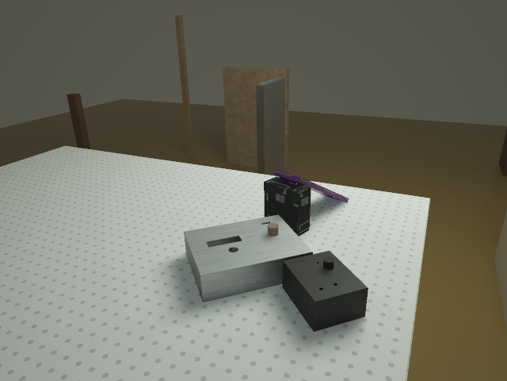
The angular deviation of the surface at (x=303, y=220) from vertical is 0 deg.
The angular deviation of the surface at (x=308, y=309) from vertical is 0 deg.
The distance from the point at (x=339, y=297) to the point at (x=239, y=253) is 170 mm.
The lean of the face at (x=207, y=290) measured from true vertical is 0 deg.
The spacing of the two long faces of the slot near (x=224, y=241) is 18 mm.
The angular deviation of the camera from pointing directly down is 67 deg.
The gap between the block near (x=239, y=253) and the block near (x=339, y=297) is 8 mm.
